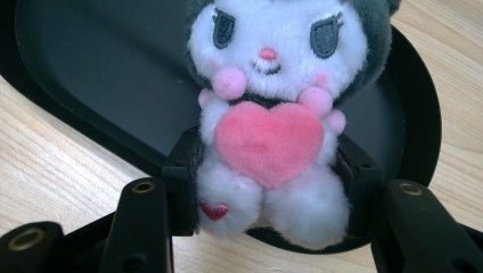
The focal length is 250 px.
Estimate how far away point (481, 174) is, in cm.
17.9
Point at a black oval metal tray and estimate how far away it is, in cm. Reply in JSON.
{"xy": [86, 68], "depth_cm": 16.7}
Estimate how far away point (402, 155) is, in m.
0.17
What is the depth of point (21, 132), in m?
0.16
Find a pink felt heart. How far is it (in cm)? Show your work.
Position in the image: (273, 120)
Edges: (228, 112), (311, 163)
Size in the image = √((311 - 228)² + (163 - 112)²) = 97 px
Physical size ≈ 2.6 cm
Depth = focal length · physical size / size in the image = 250 · 2.6 / 97 = 6.7 cm
